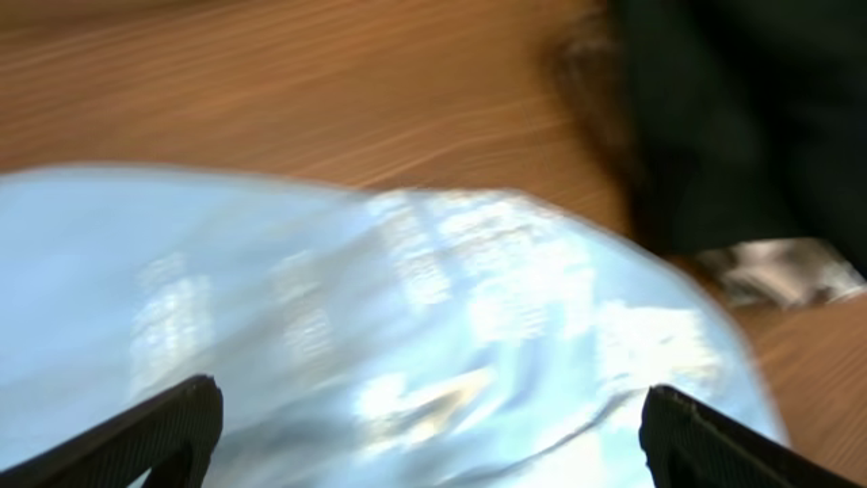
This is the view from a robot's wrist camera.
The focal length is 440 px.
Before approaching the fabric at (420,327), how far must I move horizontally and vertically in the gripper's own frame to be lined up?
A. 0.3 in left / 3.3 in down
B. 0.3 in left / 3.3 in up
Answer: A.
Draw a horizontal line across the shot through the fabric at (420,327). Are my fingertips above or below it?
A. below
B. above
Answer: A.
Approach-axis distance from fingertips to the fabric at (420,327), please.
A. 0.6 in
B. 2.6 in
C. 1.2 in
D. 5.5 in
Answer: D.
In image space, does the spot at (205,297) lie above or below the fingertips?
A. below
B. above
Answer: B.
